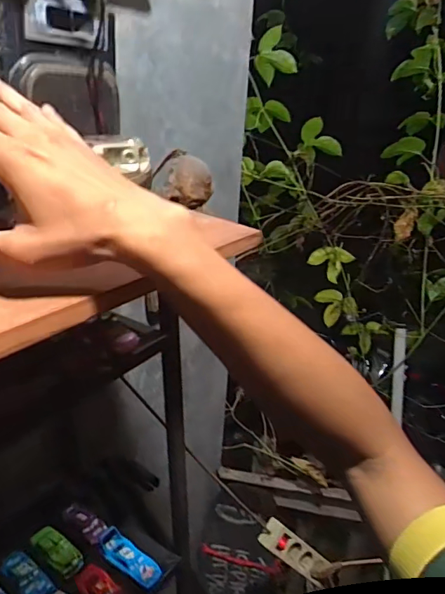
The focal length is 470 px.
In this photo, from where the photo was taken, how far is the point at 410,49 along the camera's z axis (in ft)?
4.42

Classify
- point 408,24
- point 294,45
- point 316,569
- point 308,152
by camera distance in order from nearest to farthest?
point 316,569 < point 308,152 < point 408,24 < point 294,45

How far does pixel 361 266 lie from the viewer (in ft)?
4.15

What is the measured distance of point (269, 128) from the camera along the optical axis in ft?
4.00

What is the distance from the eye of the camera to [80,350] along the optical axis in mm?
762

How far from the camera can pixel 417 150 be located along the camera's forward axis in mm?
1306

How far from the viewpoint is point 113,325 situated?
49.8 centimetres

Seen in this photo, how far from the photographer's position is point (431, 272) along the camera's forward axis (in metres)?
1.34

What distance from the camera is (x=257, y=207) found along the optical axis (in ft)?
4.23

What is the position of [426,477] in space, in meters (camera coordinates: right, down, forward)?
(0.144, 0.127, 0.331)

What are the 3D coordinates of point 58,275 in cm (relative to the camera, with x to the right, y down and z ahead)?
(-10.8, -1.4, 30.9)

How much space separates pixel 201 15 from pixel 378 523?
0.80m

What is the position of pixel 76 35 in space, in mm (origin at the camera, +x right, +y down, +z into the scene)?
(-123, -221, 396)

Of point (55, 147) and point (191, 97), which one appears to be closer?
point (55, 147)

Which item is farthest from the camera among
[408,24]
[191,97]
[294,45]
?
[294,45]

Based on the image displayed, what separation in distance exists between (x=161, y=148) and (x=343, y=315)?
0.80 metres

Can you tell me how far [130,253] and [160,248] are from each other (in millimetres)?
18

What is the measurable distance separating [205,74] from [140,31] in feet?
0.58

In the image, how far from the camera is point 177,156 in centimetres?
81.3

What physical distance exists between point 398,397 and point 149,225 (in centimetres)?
124.2

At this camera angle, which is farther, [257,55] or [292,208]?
[292,208]

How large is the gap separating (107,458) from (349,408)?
56.1 centimetres

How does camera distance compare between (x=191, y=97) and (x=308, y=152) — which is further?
(x=308, y=152)
